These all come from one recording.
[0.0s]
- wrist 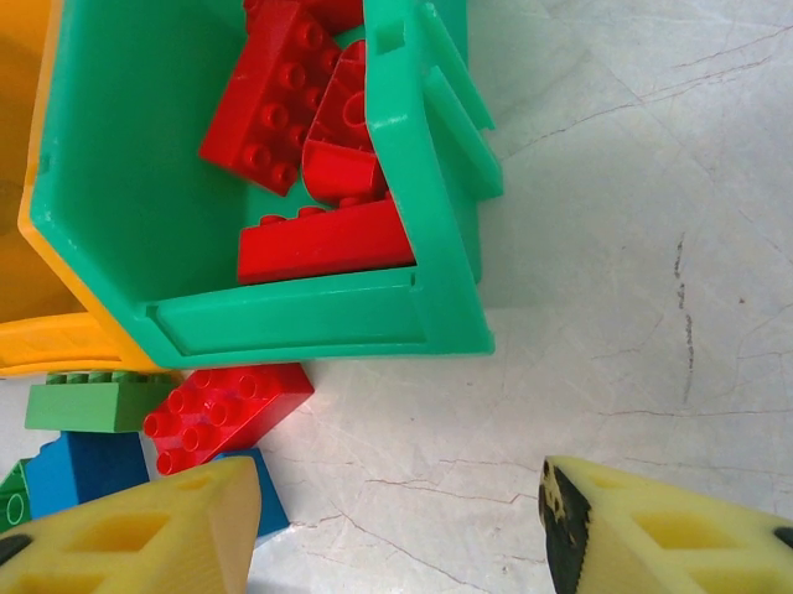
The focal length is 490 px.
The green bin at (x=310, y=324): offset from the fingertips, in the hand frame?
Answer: left 2.5 cm, up 0.4 cm, forward 5.4 cm
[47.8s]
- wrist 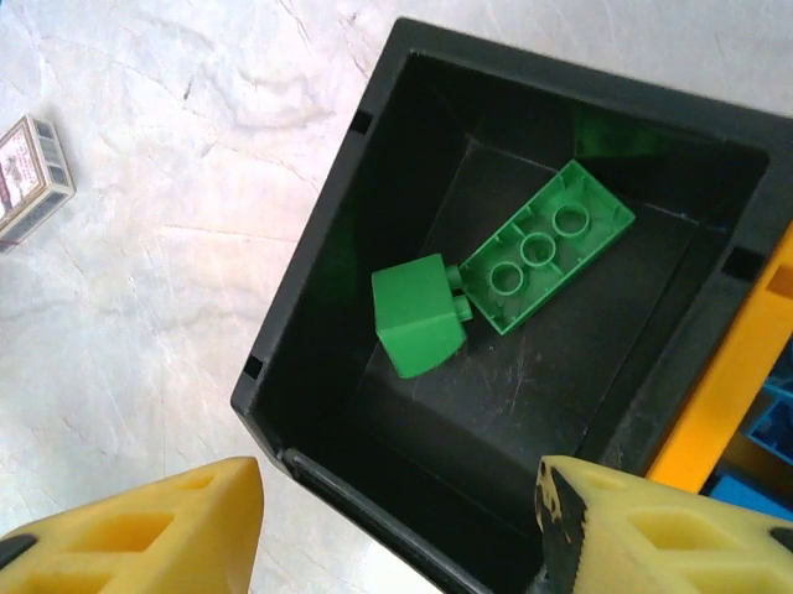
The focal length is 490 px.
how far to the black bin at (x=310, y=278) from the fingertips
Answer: roughly 8.6 cm
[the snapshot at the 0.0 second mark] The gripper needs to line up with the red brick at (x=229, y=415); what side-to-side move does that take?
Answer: left 5.8 cm
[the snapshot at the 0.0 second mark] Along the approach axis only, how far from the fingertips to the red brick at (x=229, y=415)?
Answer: roughly 6.6 cm
